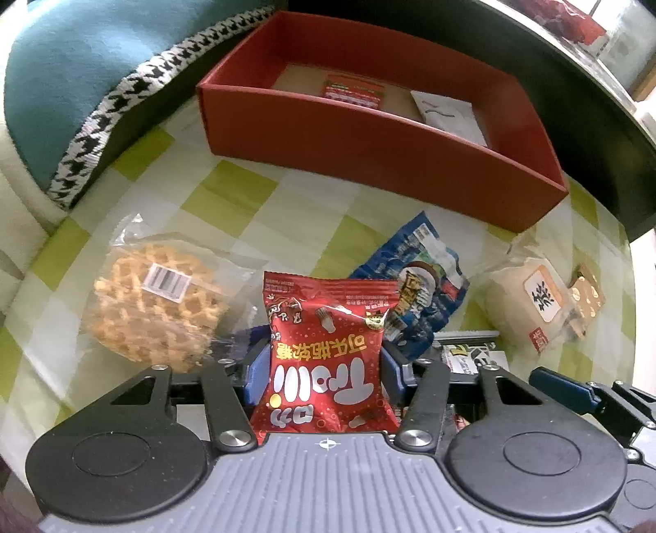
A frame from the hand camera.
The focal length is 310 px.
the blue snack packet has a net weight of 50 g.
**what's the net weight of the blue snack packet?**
50 g

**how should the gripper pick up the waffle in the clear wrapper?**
grip it gently by the edges so the waffle doesn't crack or crumble.

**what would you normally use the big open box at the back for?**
it's for holding or storing small things like snacks and packets.

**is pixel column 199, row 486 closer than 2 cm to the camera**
nope

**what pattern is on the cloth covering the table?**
it has a green and white checked pattern.

